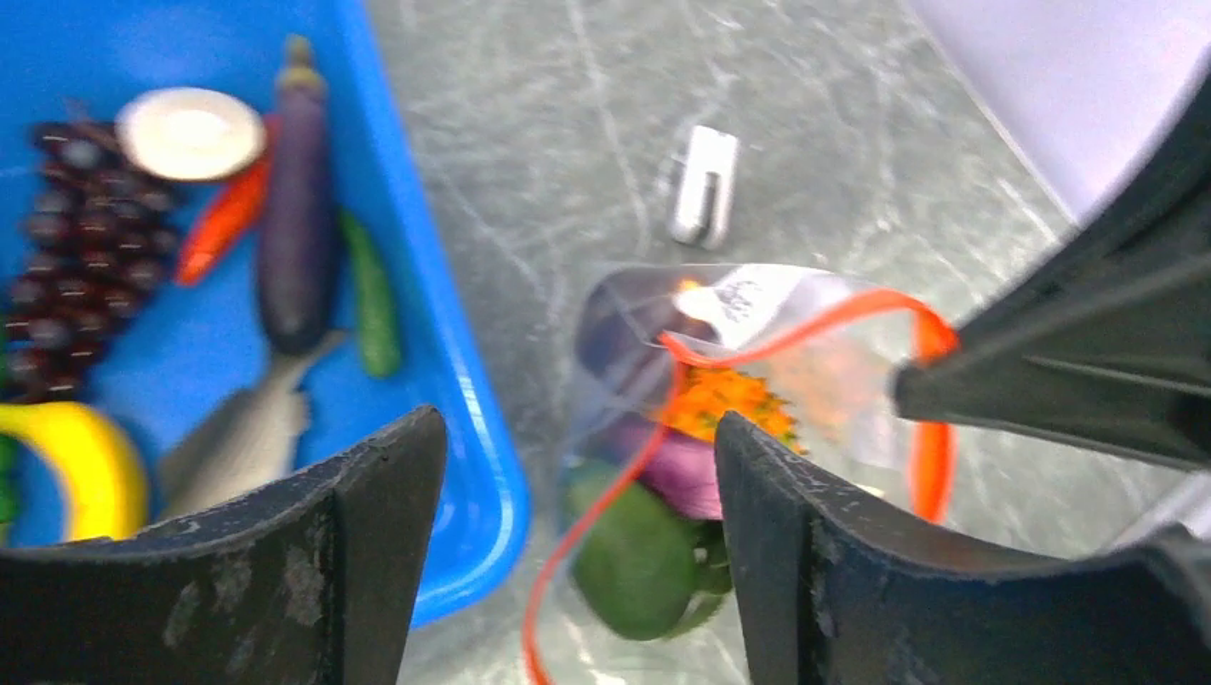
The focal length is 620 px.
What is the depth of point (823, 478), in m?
0.10
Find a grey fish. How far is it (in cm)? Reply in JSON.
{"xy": [233, 455], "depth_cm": 35.9}
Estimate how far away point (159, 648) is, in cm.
5.6
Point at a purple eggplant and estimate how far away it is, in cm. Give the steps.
Pixel: (300, 239)
Opposite edges: (287, 354), (318, 75)
Apparent span = sqrt((318 - 287)^2 + (354 - 75)^2) = 281 px
Physical span ≈ 18.6 cm
Depth = focal length * physical span / apparent span = 620 * 18.6 / 281 = 41.0 cm
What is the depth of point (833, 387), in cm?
19.6
